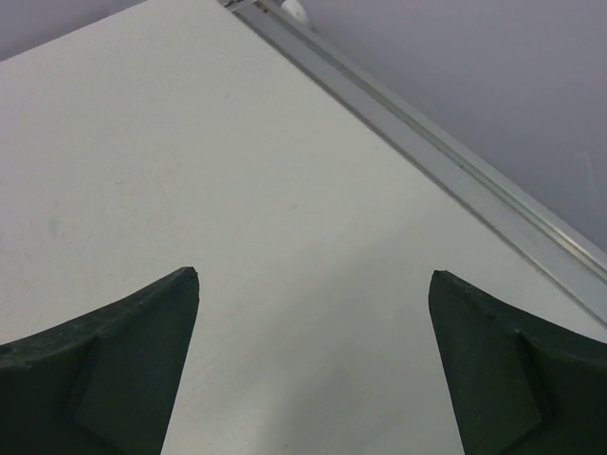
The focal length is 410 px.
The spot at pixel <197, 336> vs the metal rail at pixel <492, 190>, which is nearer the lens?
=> The spot at pixel <197, 336>
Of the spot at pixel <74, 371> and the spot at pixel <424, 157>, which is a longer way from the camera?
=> The spot at pixel <424, 157>
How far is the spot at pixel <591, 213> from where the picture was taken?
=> 10.6 in
